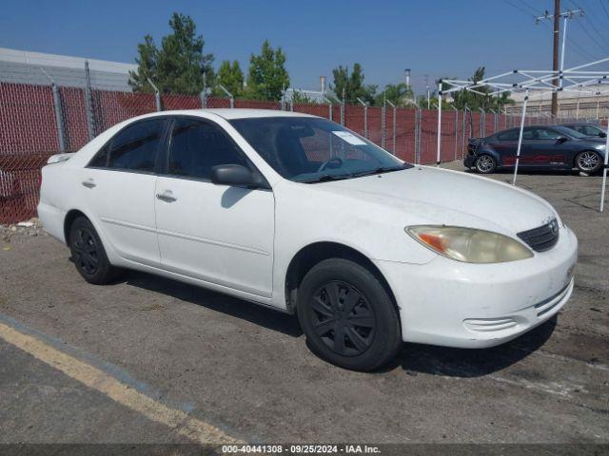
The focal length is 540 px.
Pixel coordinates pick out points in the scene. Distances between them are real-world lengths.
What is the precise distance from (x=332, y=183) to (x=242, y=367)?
1.31m

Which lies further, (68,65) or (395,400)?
(68,65)

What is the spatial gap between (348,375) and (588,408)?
4.24 ft

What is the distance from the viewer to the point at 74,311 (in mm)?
4438

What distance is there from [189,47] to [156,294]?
25.4m

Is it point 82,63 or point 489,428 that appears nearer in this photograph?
point 489,428

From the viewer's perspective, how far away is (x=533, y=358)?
3.42m

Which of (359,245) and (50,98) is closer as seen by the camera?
(359,245)

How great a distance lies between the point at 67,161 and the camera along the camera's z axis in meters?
5.17

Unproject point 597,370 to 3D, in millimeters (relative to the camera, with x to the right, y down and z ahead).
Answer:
(1761, 856, 3236)

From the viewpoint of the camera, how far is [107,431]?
2.72 metres

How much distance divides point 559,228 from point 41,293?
4364 mm

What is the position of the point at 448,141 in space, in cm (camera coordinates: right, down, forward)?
(568, -343, 2119)

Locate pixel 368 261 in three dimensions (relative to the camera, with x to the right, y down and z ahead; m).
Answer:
(0.37, 0.20, 3.11)

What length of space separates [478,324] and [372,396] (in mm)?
702

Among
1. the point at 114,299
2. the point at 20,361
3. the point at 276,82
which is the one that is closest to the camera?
the point at 20,361

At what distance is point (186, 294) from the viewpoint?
483cm

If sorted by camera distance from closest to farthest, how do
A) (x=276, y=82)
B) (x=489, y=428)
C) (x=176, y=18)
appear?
(x=489, y=428), (x=176, y=18), (x=276, y=82)

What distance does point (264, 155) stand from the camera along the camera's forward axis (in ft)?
12.1

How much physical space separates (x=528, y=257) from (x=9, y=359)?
3.32 m

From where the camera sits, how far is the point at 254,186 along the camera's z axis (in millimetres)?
3592

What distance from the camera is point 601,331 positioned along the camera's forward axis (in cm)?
383

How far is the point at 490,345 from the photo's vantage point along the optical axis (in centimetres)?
293
